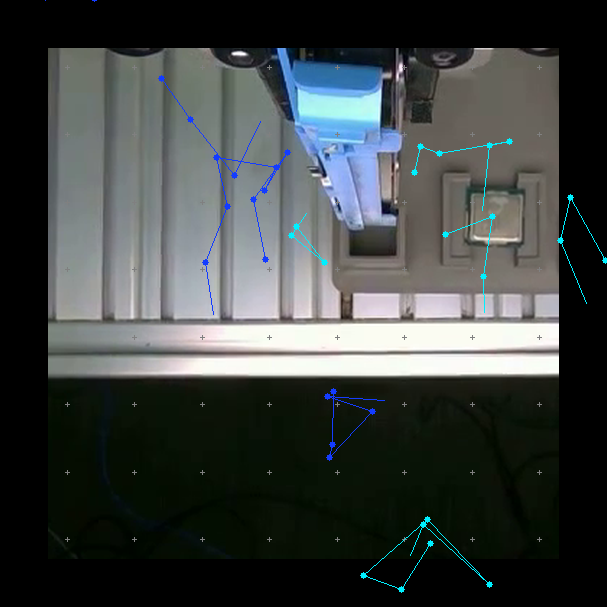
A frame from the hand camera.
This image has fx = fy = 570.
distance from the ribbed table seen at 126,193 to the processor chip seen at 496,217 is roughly 9.7 inches
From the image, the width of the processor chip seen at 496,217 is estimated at 1.4 inches.
